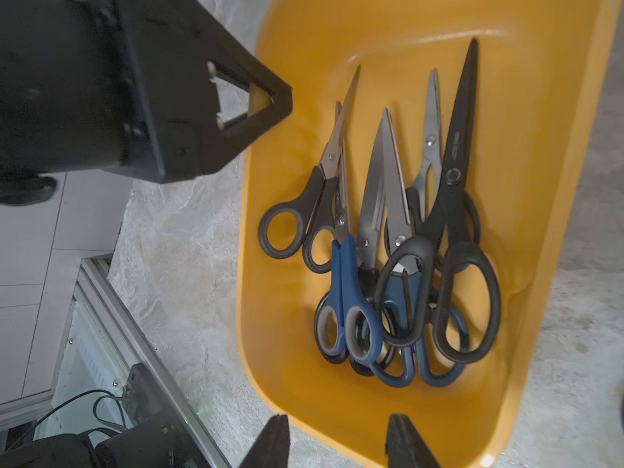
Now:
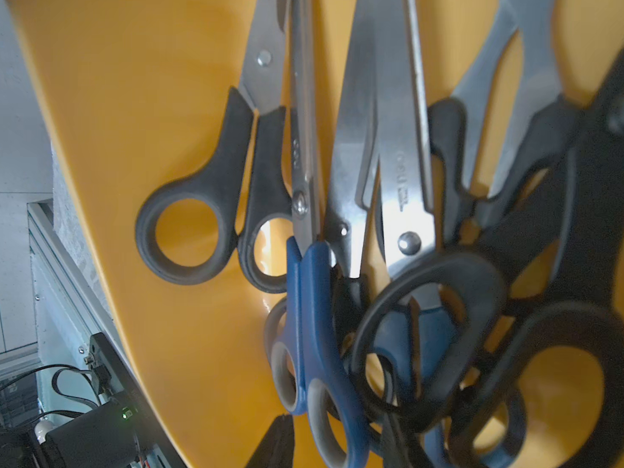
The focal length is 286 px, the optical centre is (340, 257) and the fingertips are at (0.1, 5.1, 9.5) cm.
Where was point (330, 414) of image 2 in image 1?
[358, 328]
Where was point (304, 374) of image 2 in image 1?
[343, 313]
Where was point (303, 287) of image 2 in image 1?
[342, 262]
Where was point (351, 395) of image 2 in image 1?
[374, 313]
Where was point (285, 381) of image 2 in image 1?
[326, 333]
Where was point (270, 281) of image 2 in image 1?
[319, 265]
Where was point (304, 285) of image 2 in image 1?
[343, 260]
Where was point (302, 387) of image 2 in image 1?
[341, 324]
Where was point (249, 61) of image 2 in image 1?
[324, 156]
